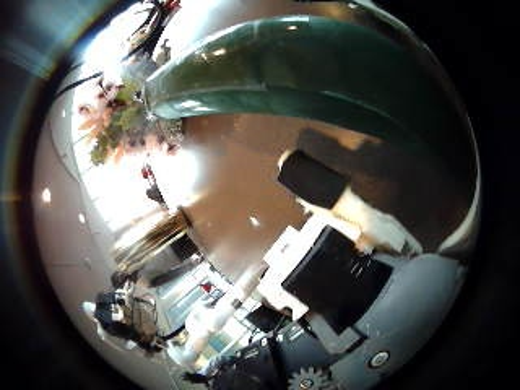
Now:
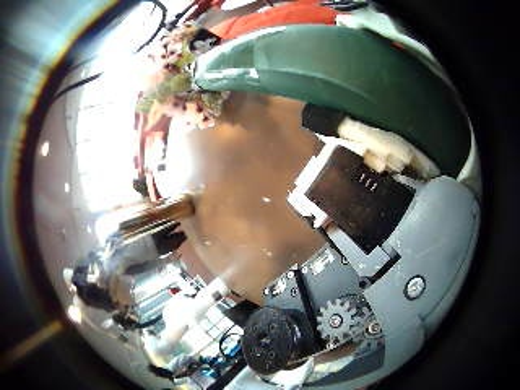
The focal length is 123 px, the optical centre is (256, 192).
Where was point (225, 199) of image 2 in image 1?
[207, 214]
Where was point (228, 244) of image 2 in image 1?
[230, 261]
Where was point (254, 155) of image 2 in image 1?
[215, 149]
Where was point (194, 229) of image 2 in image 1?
[198, 241]
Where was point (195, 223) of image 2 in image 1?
[196, 235]
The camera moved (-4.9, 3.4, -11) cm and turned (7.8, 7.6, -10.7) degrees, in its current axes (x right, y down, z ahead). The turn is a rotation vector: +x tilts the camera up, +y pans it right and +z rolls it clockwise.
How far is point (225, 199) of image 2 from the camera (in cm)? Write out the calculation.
In image 1: (207, 214)
Lens distortion: small
Without the rotation = (207, 214) rotated by (-7.8, -7.6, 10.7) degrees = (180, 222)
Shift in x = 180 - 225 = -45 px
Pixels from centre = 180 - 256 = -76 px
Depth = (focal length × move right - pixels from centre × move ahead) / shift = (123 × (-4.9) - (-76) × (-11)) / (-45) = (-602.7 - 836) / (-45) = -1438.7 / (-45) = 32.0 cm
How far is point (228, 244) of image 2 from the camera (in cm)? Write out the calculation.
In image 1: (230, 261)
Lens distortion: too large to triangulate
Depth ≈ 35.9 cm
